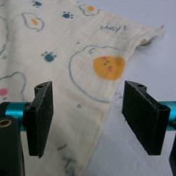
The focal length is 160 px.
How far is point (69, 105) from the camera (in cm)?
14.3
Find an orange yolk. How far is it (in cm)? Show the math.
Pixel: (108, 67)
Edge pixels: (93, 68), (124, 68)
Size in the image = 124 − 93 = 31 px
True size ≈ 3.4 cm
Depth = focal length × true size ÷ size in the image = 160 × 3.4 ÷ 31 = 17.5 cm
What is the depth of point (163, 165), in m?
0.120
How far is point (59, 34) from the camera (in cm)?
19.8
